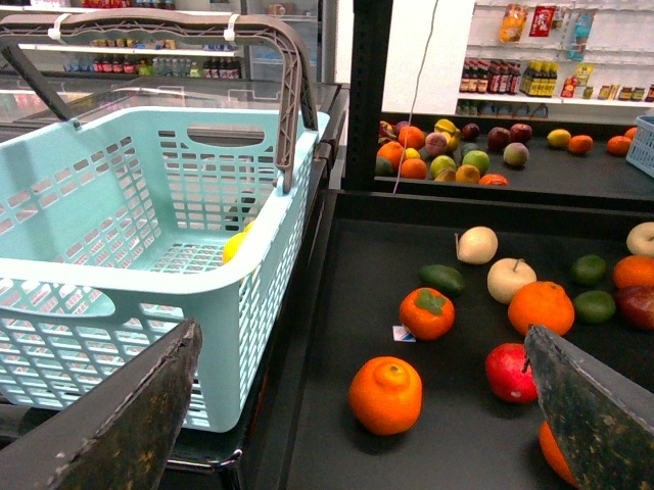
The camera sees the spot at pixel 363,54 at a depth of 84.0 centimetres.
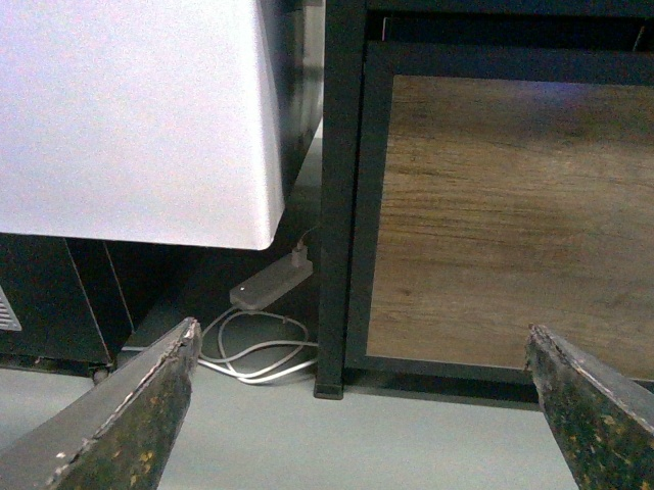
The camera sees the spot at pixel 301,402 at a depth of 70.8 centimetres.
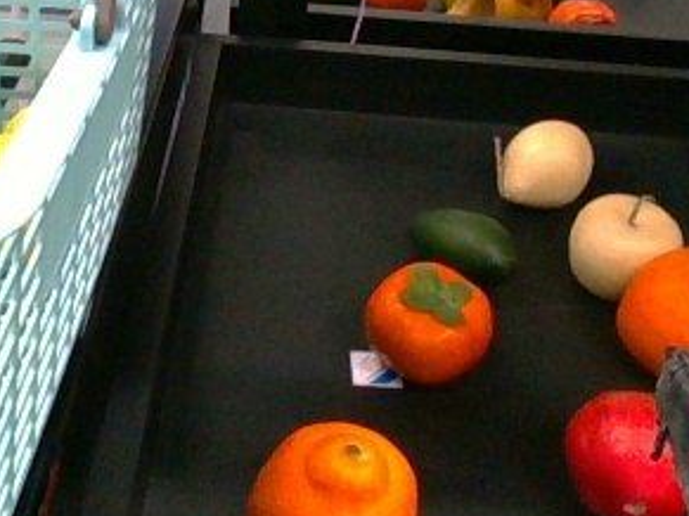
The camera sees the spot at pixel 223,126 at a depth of 94.3 centimetres.
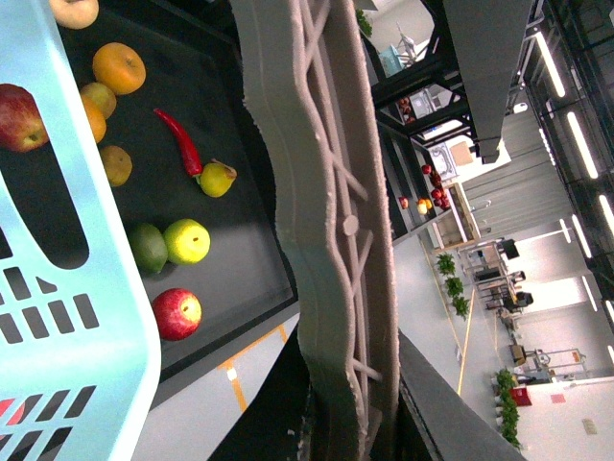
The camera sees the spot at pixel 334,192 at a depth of 6.4 centimetres.
